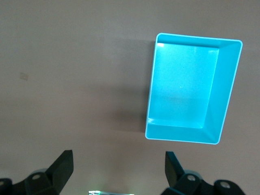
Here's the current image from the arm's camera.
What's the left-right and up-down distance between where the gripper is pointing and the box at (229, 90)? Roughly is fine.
31 cm to the right and 5 cm up

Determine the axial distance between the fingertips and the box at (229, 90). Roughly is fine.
30 cm

